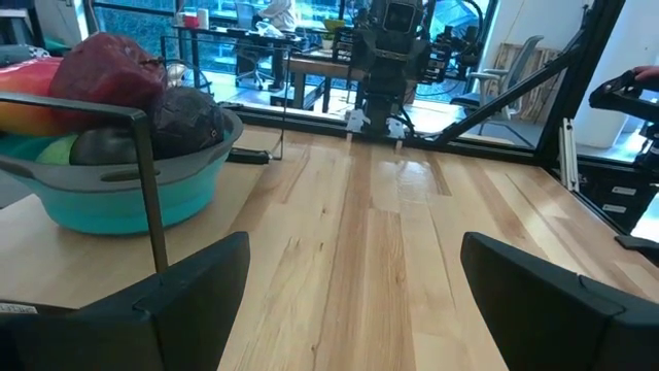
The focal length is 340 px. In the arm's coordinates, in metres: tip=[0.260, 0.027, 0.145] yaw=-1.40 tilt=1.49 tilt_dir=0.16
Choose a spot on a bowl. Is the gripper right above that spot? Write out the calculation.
Bowl: pixel (125, 201)
Where the gripper would land: below the picture
Gap right in the picture: about -0.162 m
Gap up in the picture: about 0.136 m
Picture right, in the arm's axes = (cos(yaw), sin(yaw)) = (cos(-1.40), sin(-1.40)) = (0.170, -0.985)
Picture up, in the arm's axes = (-sin(yaw), cos(yaw)) = (0.985, 0.170)
Move = gap right * picture right + gap up * picture up = -0.162 * (0.170, -0.985) + 0.136 * (0.985, 0.170) = (0.106, 0.183) m
Target = tip + move = (0.260, 0.027) + (0.106, 0.183) = (0.366, 0.210) m
Length of the move = sqrt(0.106^2 + 0.183^2) = 0.211 m
Lined up (within 0.02 m)? 0.211 >= 0.02, so no
